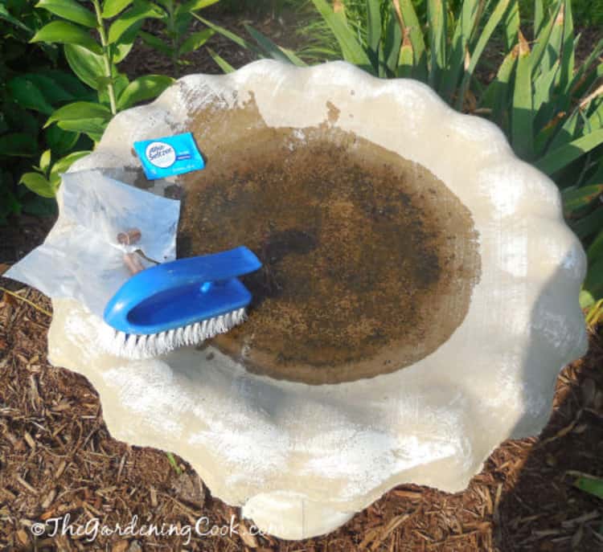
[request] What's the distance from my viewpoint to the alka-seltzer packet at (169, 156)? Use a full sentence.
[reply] The distance between the lens and the alka-seltzer packet at (169, 156) is 35.6 in.
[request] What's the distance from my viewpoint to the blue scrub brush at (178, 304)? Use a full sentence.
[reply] The distance between the lens and the blue scrub brush at (178, 304) is 30.8 in.
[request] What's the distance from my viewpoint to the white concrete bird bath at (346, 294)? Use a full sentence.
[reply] The distance between the lens and the white concrete bird bath at (346, 294) is 33.3 in.
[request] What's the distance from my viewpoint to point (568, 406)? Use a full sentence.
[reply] The distance between the lens and point (568, 406) is 43.5 in.
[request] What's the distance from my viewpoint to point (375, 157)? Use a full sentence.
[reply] The distance between the lens and point (375, 157) is 37.1 in.
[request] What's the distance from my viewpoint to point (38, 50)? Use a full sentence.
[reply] The distance between the lens and point (38, 50) is 49.2 in.
